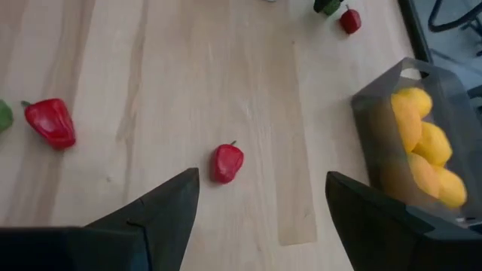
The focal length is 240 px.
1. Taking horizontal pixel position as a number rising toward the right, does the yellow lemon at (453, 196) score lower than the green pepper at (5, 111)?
no
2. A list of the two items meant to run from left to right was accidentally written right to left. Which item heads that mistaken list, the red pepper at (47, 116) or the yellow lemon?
the yellow lemon
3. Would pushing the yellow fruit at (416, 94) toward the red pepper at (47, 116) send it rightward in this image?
no
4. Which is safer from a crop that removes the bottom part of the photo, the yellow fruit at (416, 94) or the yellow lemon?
the yellow fruit
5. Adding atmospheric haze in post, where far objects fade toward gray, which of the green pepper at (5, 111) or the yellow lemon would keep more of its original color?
the green pepper
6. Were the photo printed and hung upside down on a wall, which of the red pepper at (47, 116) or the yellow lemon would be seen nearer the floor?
the red pepper
